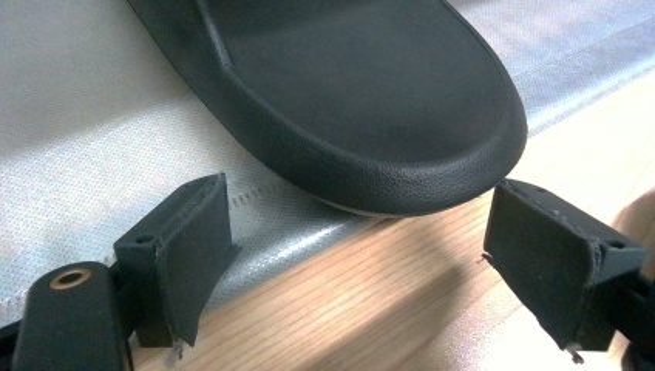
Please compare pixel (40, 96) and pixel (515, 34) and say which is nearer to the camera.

pixel (40, 96)

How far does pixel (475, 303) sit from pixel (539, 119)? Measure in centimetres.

8.7 cm

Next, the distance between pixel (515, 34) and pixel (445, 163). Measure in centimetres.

12.9 cm

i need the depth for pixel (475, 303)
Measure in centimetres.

10.3 cm

